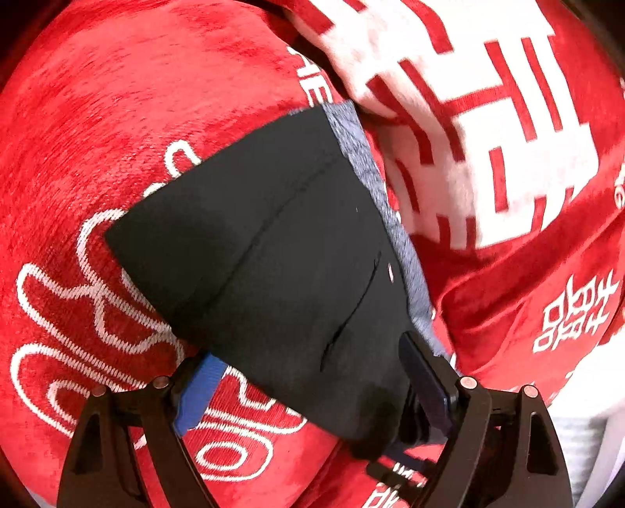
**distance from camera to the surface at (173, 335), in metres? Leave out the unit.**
0.101

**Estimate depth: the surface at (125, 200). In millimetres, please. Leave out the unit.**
88

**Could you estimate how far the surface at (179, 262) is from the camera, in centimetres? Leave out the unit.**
10.3

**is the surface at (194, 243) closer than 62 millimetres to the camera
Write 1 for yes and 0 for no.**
0

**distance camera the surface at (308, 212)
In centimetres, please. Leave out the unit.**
15.1

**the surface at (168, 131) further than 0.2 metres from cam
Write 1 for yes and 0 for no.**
0

